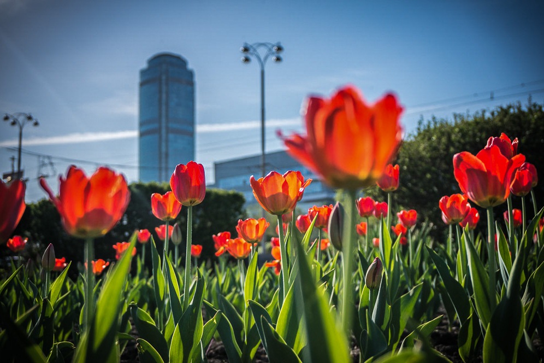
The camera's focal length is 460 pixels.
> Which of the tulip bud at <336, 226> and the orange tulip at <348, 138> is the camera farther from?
the tulip bud
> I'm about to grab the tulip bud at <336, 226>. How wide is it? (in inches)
~0.6 inches
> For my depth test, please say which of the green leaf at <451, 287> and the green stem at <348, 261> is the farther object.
the green leaf
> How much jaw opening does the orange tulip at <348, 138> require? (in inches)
~2.9 inches
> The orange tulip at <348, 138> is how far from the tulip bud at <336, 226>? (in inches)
~9.1 inches
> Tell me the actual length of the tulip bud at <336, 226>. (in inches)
~2.1 inches
